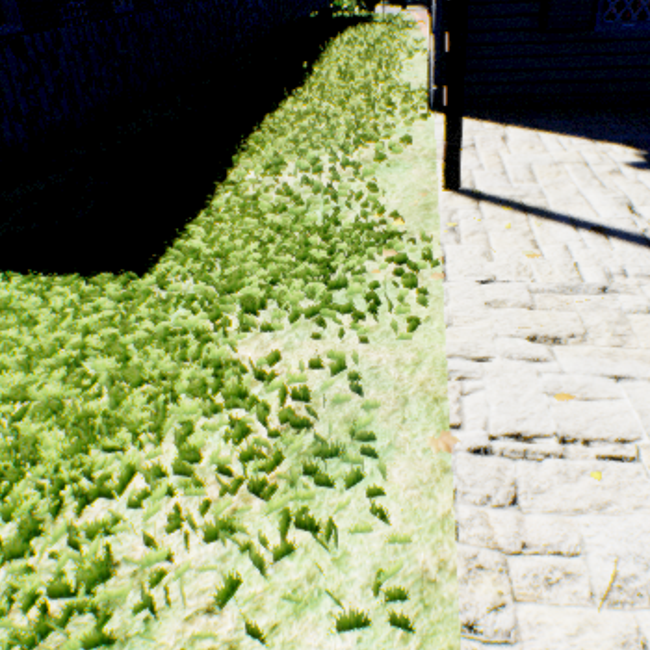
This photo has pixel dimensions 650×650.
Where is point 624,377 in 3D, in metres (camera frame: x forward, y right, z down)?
(2.99, 1.51, 0.25)

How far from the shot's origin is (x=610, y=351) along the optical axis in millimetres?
3179

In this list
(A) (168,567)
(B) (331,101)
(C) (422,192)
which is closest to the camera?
(A) (168,567)

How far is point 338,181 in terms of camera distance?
5.57 m

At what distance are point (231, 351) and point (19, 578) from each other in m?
1.55

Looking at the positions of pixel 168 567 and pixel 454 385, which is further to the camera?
pixel 454 385

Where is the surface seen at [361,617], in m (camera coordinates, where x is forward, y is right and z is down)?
(2.08, 0.12, 0.96)

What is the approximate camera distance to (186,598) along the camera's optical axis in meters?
2.23

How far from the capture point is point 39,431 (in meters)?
2.95

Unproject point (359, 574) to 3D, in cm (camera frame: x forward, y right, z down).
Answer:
(226, 13, 90)

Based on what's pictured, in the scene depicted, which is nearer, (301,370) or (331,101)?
(301,370)

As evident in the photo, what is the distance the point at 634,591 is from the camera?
2.07 metres

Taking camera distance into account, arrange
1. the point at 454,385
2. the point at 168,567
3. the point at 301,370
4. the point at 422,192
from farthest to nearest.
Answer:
the point at 422,192, the point at 301,370, the point at 454,385, the point at 168,567

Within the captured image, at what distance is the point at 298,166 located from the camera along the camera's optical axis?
602 centimetres

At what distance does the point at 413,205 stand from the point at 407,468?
2.97 m

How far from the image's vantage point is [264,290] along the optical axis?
156 inches

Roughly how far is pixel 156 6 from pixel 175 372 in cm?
1697

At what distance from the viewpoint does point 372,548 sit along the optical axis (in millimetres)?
2348

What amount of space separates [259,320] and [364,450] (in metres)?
1.34

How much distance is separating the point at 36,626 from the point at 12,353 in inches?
73.3

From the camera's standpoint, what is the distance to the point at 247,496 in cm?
260

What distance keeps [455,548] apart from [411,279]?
6.59 ft

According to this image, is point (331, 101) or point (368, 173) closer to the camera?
point (368, 173)
